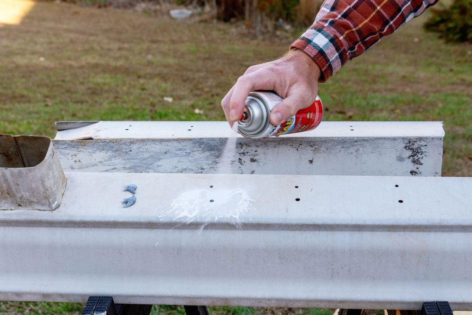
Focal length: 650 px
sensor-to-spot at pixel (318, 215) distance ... 96.5 cm.
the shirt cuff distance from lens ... 115.2 cm.
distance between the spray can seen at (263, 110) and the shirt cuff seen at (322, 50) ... 19.1 cm.
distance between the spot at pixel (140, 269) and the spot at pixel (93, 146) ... 32.0 cm.
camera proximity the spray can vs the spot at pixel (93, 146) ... The spray can.
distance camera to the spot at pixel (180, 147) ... 120.6 cm.
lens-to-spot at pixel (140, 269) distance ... 99.3 cm.
